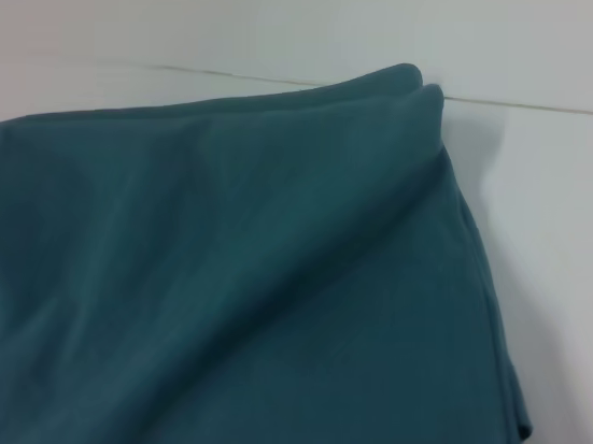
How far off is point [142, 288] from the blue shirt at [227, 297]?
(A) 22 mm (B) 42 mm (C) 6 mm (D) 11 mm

B

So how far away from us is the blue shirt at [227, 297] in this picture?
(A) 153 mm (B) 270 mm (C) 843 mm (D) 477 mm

B

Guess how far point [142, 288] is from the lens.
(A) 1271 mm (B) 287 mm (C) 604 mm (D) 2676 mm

B

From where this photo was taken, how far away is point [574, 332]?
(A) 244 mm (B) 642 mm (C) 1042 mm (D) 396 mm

A

